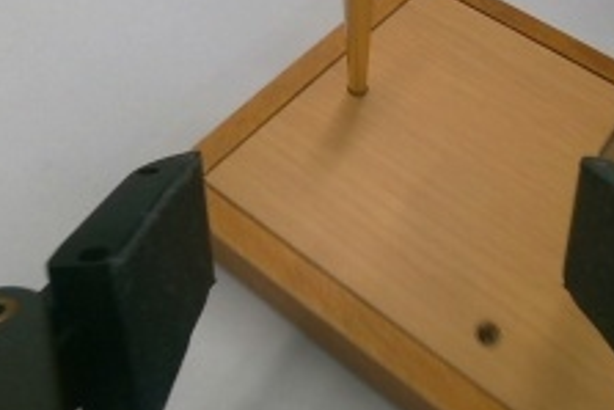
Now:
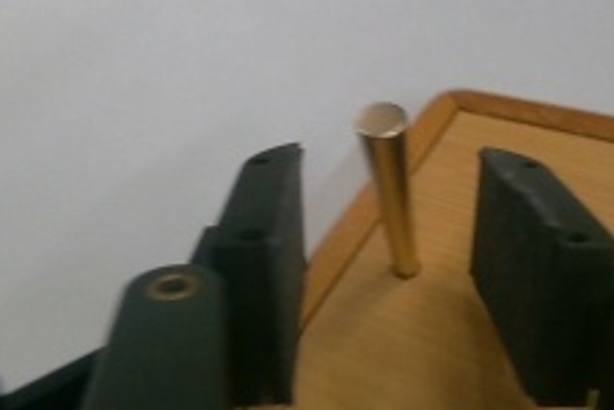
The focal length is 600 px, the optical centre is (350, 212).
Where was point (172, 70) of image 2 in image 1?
out of view
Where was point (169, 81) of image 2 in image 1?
out of view
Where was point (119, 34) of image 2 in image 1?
out of view
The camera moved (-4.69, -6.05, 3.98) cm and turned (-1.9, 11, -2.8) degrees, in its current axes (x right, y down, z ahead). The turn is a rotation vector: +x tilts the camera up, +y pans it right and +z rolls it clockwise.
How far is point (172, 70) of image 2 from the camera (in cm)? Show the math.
In image 1: out of view, so can't triangulate
Estimated depth ≈ 16.3 cm
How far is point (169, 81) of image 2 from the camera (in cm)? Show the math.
In image 1: out of view, so can't triangulate
Estimated depth ≈ 16.1 cm
